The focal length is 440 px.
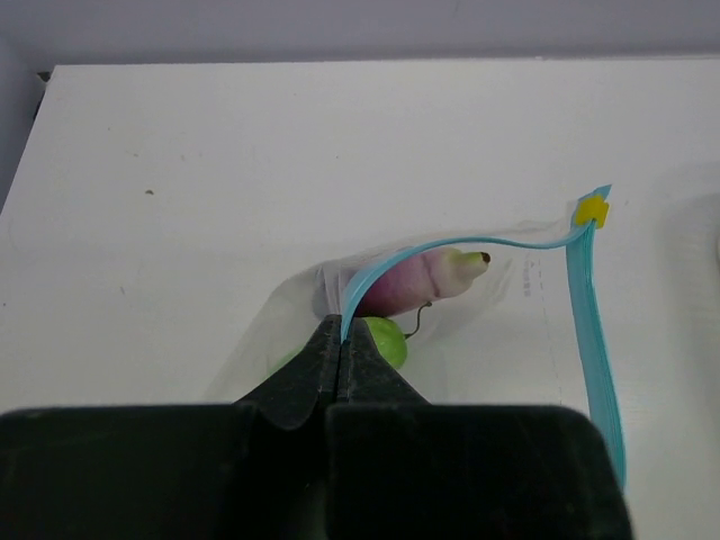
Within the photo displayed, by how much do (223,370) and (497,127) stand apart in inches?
14.58

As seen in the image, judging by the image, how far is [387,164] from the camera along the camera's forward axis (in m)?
0.457

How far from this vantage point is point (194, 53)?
52.2 cm

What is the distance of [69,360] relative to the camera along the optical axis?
1.287 feet

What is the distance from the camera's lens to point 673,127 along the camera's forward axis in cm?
46.2

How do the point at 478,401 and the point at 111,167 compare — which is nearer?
the point at 478,401

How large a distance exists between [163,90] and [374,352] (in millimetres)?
515

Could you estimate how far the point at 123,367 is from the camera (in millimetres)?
388

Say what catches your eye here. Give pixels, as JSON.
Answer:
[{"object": "purple-and-white toy vegetable", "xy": [422, 281]}, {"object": "clear zip-top bag", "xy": [507, 293]}]

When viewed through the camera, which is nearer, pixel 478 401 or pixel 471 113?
pixel 478 401

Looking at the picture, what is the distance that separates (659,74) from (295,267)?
0.459 meters

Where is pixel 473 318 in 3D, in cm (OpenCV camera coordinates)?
(9.8, 3.8, 39.4)

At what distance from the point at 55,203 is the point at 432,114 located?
0.409 meters

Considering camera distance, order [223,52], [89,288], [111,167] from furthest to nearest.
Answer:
[223,52]
[111,167]
[89,288]

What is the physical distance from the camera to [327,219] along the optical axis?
1.431ft

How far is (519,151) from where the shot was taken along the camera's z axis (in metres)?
0.458

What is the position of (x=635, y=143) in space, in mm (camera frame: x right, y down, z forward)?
(285, -139, 457)

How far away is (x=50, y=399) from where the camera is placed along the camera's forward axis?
380 mm
